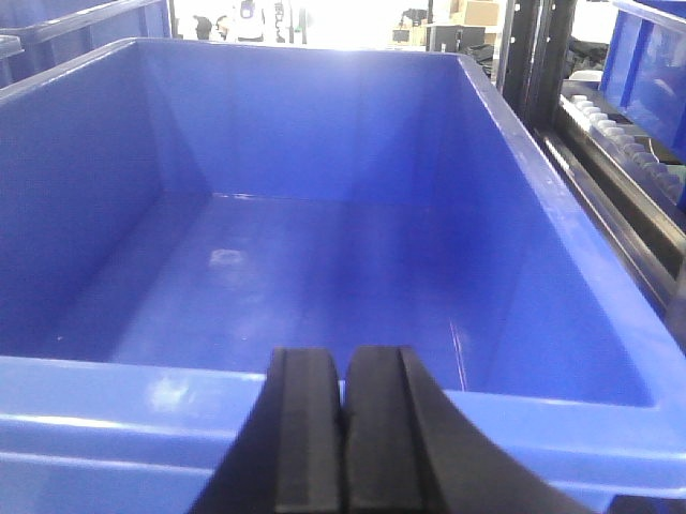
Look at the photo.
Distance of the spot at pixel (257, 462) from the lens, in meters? 0.076
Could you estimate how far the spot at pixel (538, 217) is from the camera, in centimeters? 25.6
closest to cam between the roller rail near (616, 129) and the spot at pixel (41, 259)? spot at pixel (41, 259)
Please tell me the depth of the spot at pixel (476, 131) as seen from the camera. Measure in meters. 0.413
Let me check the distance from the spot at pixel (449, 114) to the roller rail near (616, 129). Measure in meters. 0.452
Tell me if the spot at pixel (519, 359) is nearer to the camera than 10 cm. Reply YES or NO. NO
